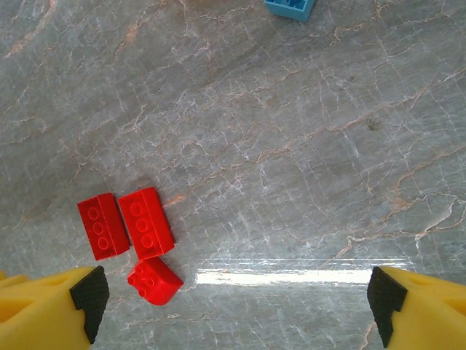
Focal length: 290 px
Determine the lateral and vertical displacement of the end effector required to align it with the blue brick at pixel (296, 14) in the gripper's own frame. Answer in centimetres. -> right: 4 cm; up: 9 cm
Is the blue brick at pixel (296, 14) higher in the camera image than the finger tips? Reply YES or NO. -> YES
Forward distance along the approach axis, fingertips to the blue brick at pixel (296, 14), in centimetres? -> 17 cm
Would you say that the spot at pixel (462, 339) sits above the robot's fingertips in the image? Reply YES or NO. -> NO
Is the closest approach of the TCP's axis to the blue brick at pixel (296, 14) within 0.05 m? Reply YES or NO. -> NO
